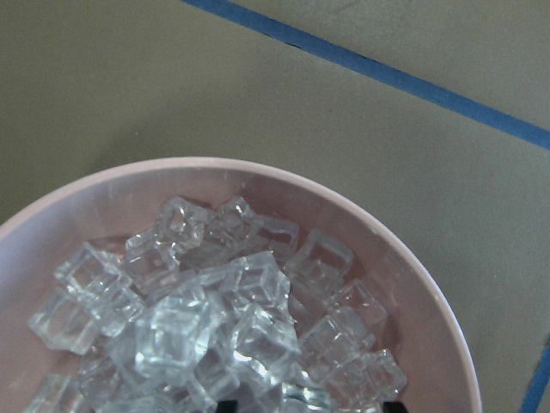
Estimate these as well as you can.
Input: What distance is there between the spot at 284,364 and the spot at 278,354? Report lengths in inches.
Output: 0.2 in.
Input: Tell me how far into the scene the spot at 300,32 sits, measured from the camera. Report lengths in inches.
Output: 9.1 in.
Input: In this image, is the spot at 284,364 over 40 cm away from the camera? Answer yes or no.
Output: No.
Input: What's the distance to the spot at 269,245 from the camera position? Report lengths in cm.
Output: 18.8 cm.
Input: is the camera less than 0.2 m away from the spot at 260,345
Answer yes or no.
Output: Yes.
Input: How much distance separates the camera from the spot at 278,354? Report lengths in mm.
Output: 168 mm.
